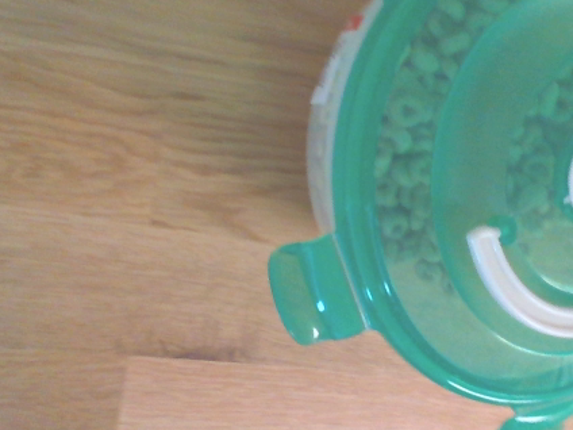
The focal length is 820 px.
Input: How far does the point at (6, 242) lie from the point of view of this shot?
Output: 29.6cm
Input: Depth estimate for the point at (139, 133), please.
Output: 30.8cm
Input: The point at (357, 429) — depth?
Output: 36.3cm
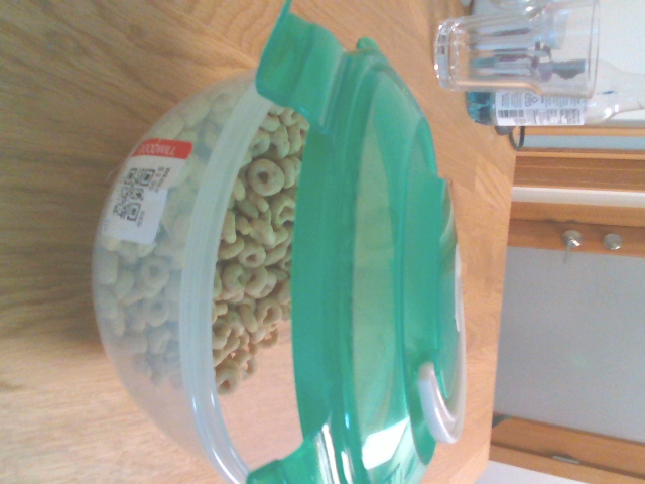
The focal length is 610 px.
Input: How far does the point at (594, 383) lie from the point of view of this shot?
Output: 207.8cm
Input: Depth estimate for the point at (493, 301), please.
Output: 91.8cm
Input: The point at (124, 154) — depth?
Output: 24.7cm
